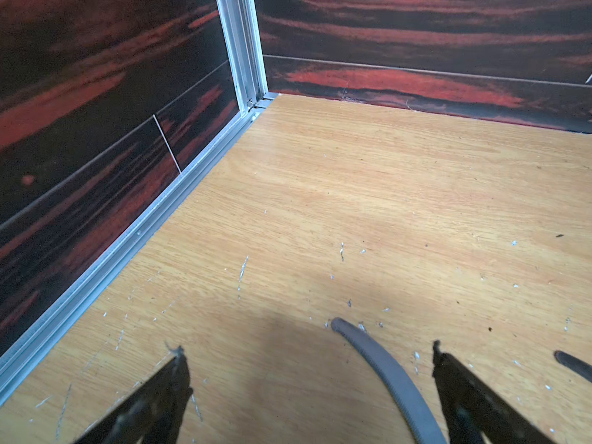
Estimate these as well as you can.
Q1. How far from the point at (96, 265) is the point at (14, 143) in centimeters?
A1. Around 12.0 centimetres.

Q2. Which has more distance from the camera: the point at (14, 143) or the point at (481, 119)?
A2. The point at (481, 119) is further away.

Q3. In terms of distance to the camera, which is greater: the point at (57, 81) or the point at (96, 265)?
A3. The point at (96, 265) is the more distant one.

Q4. how far is it the point at (458, 171) to the point at (19, 141)
(in centimeters)
A4. ~41.3 centimetres

Q5. From the camera's point of view, is the point at (74, 278) more than 20 centimetres away?
A5. Yep.

Q6. The point at (19, 141) vs the point at (458, 171): is the first one farther from the camera?
A6. Nope.

